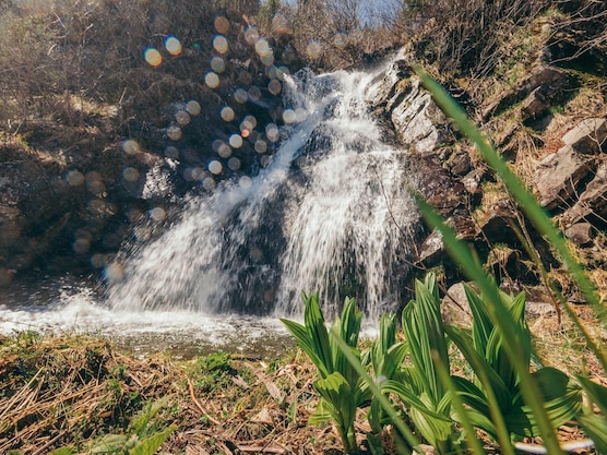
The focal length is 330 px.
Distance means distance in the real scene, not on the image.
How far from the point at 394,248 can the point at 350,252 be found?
0.78 metres

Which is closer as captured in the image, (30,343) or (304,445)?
(304,445)

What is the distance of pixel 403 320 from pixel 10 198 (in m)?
7.61

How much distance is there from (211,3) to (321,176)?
8.35 m

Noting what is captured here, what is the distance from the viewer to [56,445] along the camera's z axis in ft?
5.04

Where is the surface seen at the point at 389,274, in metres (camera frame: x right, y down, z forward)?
(1.49, 0.82, 5.71)

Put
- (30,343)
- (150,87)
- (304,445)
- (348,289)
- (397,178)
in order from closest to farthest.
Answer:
(304,445), (30,343), (348,289), (397,178), (150,87)

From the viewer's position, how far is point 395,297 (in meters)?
5.53

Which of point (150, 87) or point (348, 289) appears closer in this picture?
point (348, 289)

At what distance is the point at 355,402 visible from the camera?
1377 millimetres

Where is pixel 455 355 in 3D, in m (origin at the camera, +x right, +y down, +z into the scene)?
(1.02, 0.86, 2.21)

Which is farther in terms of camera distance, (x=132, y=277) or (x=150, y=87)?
(x=150, y=87)

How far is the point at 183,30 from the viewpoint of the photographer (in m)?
10.8

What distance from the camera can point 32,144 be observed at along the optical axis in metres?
6.72

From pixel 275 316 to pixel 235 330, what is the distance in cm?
98

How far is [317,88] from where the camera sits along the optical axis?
12.3 meters

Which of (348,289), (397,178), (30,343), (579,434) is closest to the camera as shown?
(579,434)

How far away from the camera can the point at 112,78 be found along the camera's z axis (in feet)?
28.2

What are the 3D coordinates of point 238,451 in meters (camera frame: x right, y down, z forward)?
(-0.30, 1.04, 1.52)

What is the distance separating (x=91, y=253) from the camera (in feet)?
21.9

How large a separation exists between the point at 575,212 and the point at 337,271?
11.8 ft

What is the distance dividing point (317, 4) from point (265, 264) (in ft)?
55.0

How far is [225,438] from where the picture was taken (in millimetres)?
1600
